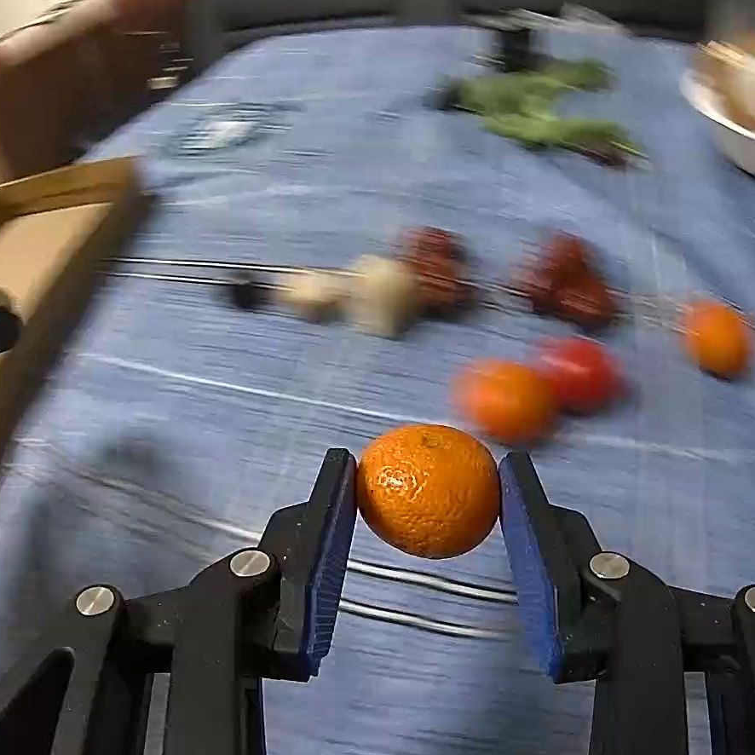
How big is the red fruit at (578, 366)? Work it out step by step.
Real size ≈ 3.3 cm
Edges: (562, 339), (602, 408)
Size in the image = √((602 - 562)² + (408 - 339)²) = 80 px
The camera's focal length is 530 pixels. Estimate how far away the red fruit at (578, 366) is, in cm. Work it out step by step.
Depth = focal length × real size / size in the image = 530 × 3.3 / 80 = 21.9 cm
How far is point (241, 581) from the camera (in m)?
0.069
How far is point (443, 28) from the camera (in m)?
0.661
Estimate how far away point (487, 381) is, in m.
0.203
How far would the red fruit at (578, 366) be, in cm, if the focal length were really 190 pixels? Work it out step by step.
Depth = focal length × real size / size in the image = 190 × 3.3 / 80 = 7.8 cm
